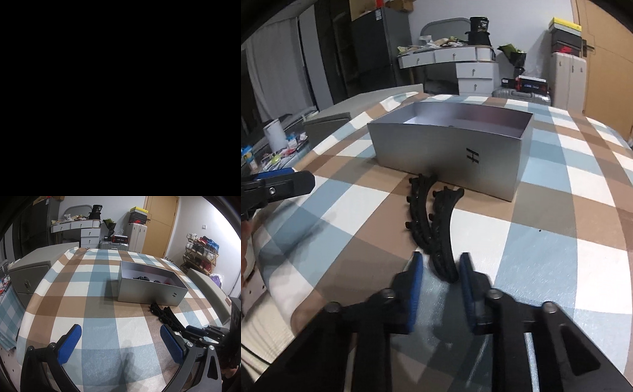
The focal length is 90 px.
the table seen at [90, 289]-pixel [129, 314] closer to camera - Pixel [129, 314].
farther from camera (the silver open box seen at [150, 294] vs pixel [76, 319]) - The silver open box seen at [150, 294].
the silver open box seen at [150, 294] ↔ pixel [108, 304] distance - 0.099 metres.
